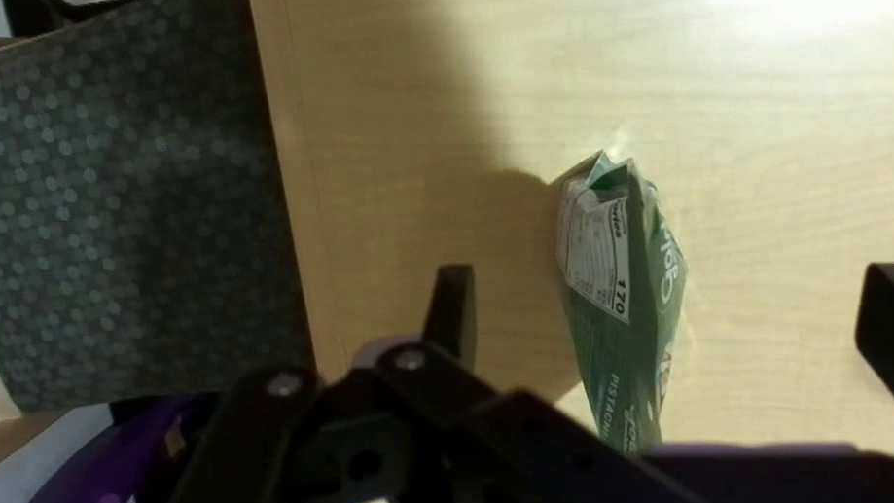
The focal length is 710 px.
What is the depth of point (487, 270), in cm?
40.6
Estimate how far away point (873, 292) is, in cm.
15.6
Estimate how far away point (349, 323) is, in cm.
41.9
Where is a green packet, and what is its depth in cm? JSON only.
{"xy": [618, 252], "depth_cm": 26.3}
